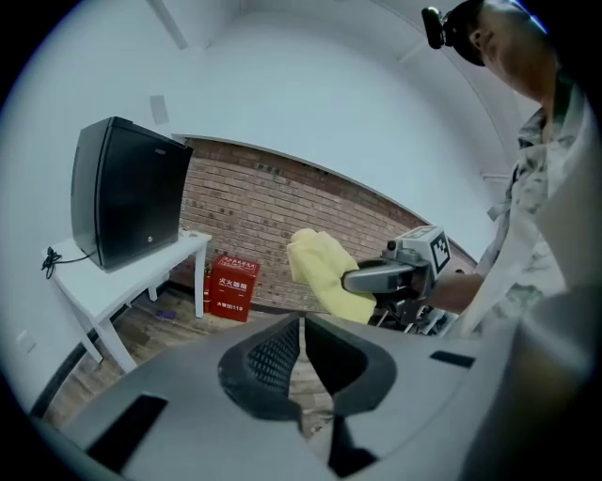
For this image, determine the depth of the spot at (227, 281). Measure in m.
1.018
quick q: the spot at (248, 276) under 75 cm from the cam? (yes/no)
No
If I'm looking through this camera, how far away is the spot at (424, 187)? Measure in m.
1.127
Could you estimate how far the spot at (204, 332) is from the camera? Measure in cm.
92.1
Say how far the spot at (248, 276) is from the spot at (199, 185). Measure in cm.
84.4
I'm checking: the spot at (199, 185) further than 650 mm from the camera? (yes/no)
Yes
